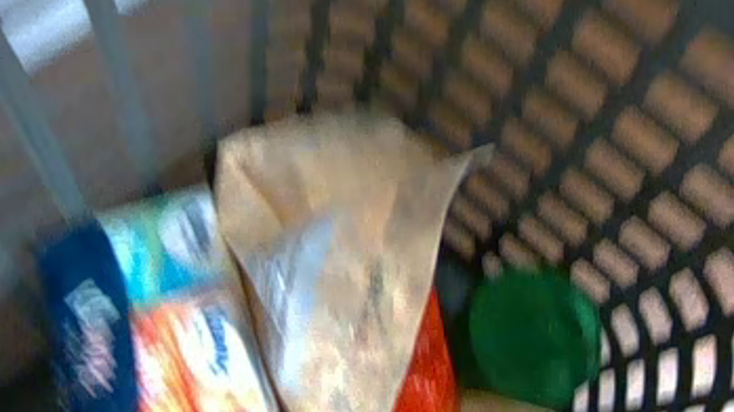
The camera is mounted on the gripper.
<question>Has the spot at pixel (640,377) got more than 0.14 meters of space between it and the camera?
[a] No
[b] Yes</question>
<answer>[b] Yes</answer>
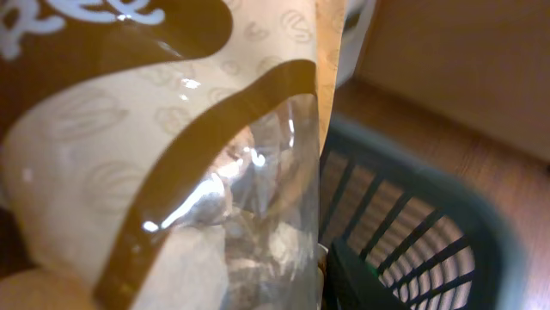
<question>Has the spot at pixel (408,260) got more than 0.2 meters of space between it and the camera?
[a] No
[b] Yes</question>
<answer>[b] Yes</answer>
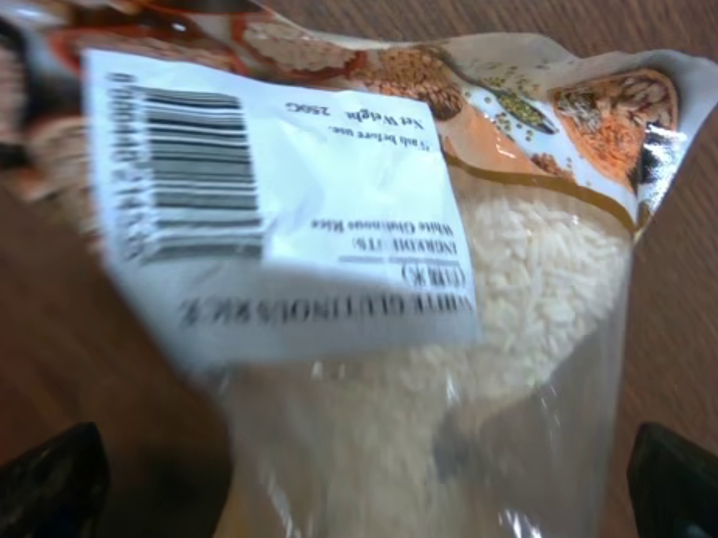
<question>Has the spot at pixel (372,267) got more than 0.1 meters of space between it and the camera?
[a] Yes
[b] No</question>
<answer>[b] No</answer>
